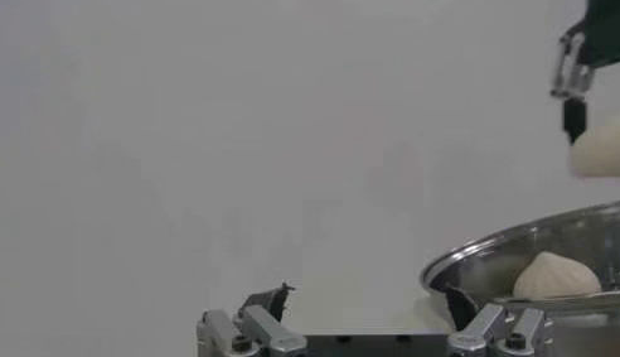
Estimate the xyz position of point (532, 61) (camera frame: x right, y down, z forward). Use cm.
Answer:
(33.9, -17.8, 61.0)

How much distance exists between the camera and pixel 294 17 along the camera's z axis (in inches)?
24.46

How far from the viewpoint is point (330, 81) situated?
619 millimetres

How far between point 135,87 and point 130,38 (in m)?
0.07

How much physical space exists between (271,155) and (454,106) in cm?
28.3

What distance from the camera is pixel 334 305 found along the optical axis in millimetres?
613

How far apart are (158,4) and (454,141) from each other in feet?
1.56

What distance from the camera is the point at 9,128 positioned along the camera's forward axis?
0.63 metres

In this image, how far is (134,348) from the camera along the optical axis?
0.62 metres

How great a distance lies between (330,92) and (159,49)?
254 mm

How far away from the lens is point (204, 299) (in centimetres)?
61.8

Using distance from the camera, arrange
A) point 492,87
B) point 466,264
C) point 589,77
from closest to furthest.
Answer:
point 589,77 < point 466,264 < point 492,87

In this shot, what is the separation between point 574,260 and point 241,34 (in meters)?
0.52

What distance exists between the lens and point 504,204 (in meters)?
0.61

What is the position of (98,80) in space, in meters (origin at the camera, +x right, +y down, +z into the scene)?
(-0.301, -0.140, 0.626)

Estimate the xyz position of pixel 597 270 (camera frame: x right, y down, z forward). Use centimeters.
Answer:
(29.0, 9.2, 38.8)

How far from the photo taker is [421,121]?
2.014 ft

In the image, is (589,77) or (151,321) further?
(151,321)

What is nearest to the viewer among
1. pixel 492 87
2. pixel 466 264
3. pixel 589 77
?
pixel 589 77

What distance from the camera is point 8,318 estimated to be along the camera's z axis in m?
0.62

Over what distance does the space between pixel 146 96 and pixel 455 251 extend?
0.48 metres

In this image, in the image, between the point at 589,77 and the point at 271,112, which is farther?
the point at 271,112

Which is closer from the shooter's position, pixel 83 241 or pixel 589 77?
pixel 589 77
